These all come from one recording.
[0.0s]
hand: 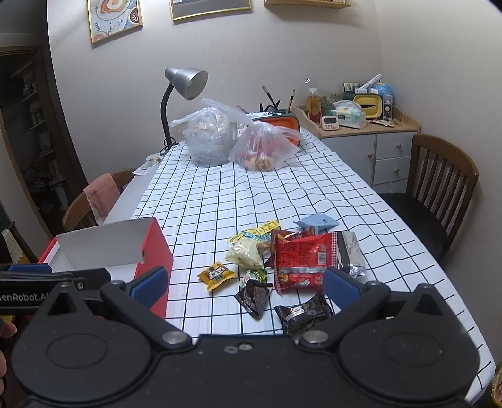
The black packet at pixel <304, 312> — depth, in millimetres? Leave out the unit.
306
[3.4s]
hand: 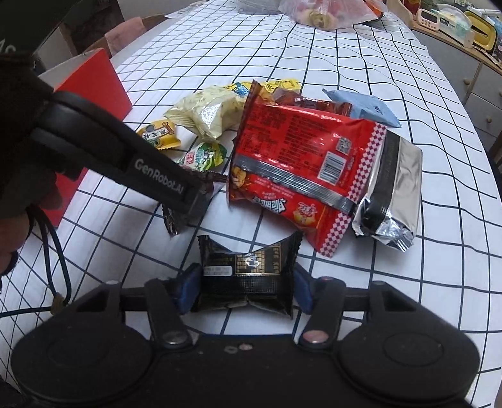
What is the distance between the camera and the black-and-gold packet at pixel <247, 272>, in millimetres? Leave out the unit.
131
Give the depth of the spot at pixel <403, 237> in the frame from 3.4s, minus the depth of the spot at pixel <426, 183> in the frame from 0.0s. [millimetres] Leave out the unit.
-833
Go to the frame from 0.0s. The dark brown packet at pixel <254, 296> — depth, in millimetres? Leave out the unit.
337
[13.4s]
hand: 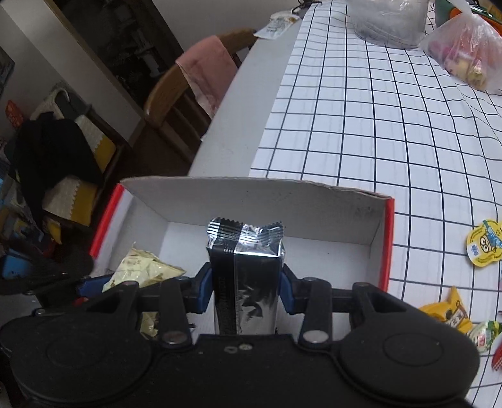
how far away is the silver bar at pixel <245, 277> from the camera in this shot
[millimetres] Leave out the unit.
117
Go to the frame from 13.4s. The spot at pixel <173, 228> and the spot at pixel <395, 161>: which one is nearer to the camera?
spot at pixel <395, 161>
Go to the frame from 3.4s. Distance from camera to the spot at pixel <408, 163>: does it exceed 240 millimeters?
No
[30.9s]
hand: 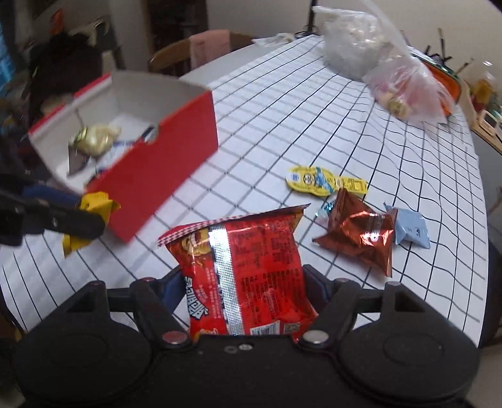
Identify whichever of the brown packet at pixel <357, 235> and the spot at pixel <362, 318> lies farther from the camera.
brown packet at pixel <357, 235>
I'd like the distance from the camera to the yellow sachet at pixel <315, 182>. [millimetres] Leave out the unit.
325
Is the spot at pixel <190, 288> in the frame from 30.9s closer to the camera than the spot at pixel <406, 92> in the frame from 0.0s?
Yes
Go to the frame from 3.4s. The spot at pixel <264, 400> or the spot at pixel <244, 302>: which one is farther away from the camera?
spot at pixel <244, 302>
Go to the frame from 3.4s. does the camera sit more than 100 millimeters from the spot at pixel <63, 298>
Yes
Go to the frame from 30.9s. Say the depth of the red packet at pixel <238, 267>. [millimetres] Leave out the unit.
120
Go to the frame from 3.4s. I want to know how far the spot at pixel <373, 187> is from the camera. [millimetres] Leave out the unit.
149
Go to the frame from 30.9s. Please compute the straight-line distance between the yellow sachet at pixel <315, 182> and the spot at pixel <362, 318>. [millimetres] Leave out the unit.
190
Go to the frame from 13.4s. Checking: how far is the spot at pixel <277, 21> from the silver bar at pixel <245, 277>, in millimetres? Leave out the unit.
765
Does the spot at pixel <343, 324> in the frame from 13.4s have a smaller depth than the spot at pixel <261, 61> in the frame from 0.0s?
Yes
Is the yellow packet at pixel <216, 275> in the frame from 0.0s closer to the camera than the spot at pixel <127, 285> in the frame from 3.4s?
No
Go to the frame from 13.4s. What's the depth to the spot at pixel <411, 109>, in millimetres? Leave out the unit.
297
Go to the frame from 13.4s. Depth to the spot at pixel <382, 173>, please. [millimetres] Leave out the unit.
269
